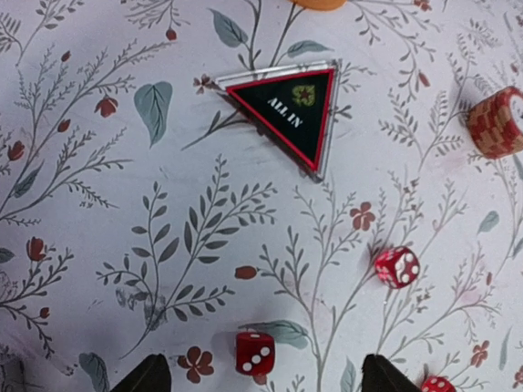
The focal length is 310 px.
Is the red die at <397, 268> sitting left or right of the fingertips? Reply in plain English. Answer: Compared with the jaws, the red die at <397, 268> is off to the right.
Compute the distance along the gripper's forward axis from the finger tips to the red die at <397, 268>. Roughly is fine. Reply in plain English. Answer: Along where the gripper points, the separation between its tips and the red die at <397, 268> is 5 centimeters.
